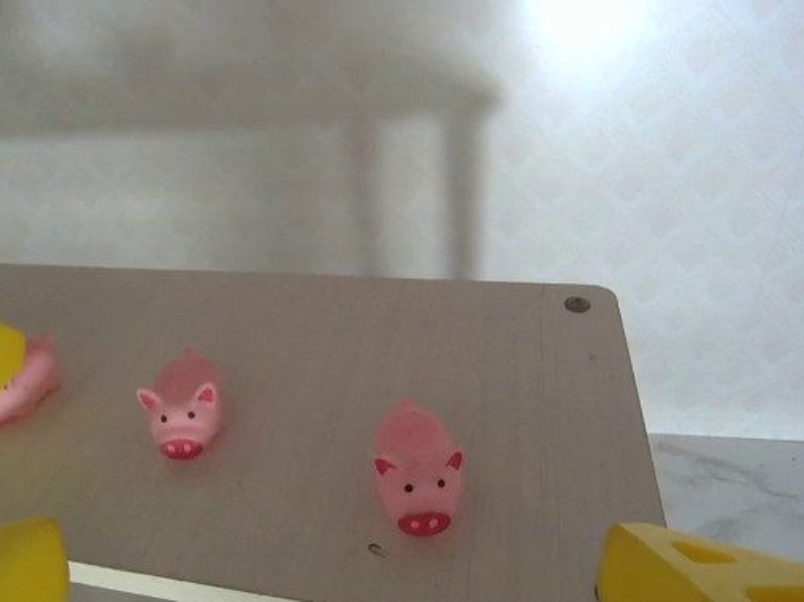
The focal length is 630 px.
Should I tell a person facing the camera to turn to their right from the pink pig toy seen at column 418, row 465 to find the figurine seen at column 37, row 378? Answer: yes
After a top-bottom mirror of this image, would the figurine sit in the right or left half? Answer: left
